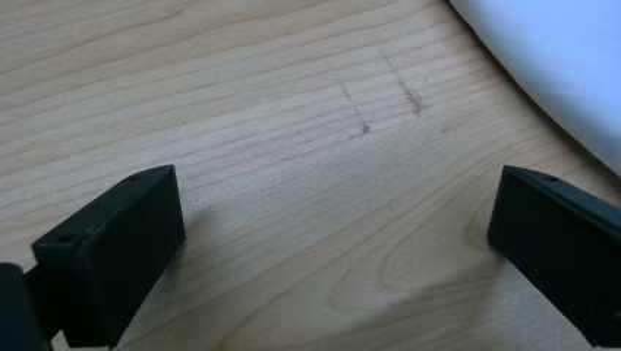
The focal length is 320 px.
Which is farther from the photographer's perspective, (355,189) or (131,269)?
(355,189)

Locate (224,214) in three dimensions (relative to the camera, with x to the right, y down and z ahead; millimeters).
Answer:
(-27, 12, 99)

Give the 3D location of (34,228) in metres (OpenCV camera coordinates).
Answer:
(-0.085, 0.016, 0.097)

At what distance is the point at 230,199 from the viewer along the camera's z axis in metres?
0.10

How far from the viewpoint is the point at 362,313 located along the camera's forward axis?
8.8 cm

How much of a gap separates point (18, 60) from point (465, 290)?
0.18 meters

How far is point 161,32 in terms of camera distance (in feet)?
0.43

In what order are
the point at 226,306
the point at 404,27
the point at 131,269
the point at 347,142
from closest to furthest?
the point at 131,269 < the point at 226,306 < the point at 347,142 < the point at 404,27

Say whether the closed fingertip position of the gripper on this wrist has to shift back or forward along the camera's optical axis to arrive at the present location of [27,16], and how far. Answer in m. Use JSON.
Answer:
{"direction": "forward", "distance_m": 0.020}

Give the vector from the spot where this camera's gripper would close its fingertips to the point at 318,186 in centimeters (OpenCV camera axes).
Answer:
(-0.7, -0.4, -1.1)

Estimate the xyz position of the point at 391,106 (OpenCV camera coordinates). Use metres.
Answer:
(0.030, -0.025, 0.116)

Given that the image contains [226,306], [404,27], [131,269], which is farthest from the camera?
[404,27]

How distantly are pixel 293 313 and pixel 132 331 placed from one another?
4.4 cm

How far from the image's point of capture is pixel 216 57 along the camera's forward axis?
4.92 inches

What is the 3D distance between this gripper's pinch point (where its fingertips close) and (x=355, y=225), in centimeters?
1.8

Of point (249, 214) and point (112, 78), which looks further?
point (112, 78)

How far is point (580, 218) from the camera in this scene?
0.06 m

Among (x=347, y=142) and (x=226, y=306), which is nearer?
(x=226, y=306)

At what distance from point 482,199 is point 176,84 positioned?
11.5 cm

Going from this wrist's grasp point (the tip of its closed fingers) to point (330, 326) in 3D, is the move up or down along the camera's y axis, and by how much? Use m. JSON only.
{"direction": "down", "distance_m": 0.034}

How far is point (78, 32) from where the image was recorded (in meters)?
0.13

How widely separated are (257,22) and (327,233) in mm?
94

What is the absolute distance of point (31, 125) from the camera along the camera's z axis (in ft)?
0.37

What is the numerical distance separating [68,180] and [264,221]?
0.07 metres

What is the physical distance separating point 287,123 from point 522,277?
87 mm

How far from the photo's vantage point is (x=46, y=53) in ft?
0.41

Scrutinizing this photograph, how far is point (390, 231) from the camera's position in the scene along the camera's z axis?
9.7 centimetres
